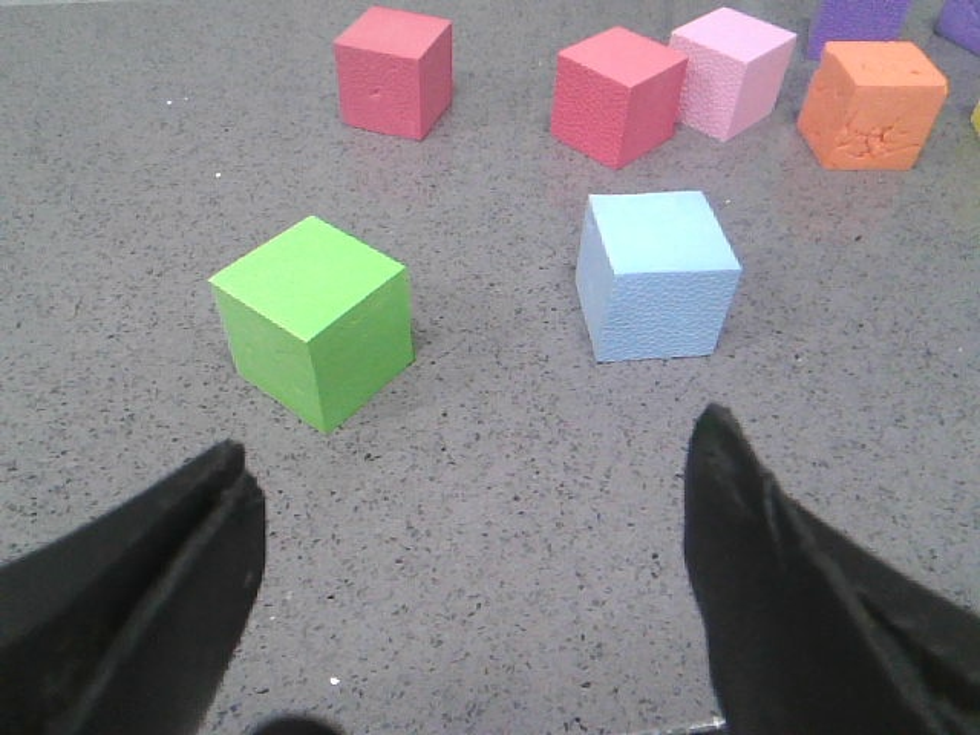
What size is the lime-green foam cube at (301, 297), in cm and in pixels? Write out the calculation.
Physical size: about 8.4 cm
Edge pixels: (258, 248), (381, 386)
Size in the image = sqrt((381 - 258)^2 + (386 - 248)^2) = 185 px
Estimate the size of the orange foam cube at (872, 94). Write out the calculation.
Physical size: about 8.0 cm
Edge pixels: (872, 42), (872, 167)
Size in the image = 167 - 42 = 125 px
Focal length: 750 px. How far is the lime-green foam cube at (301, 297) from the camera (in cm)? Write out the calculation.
Distance from the camera = focal length * physical size / size in the image = 750 * 8.4 / 185 = 34.1 cm
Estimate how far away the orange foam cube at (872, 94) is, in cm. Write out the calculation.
Distance from the camera = focal length * physical size / size in the image = 750 * 8.0 / 125 = 48.0 cm
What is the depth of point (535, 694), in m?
0.265
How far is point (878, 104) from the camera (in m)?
0.468
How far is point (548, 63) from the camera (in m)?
0.600
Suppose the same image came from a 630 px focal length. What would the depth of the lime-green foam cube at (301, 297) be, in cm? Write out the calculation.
Distance from the camera = focal length * physical size / size in the image = 630 * 8.4 / 185 = 28.6 cm
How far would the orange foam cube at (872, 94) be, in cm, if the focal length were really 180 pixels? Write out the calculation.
Distance from the camera = focal length * physical size / size in the image = 180 * 8.0 / 125 = 11.5 cm
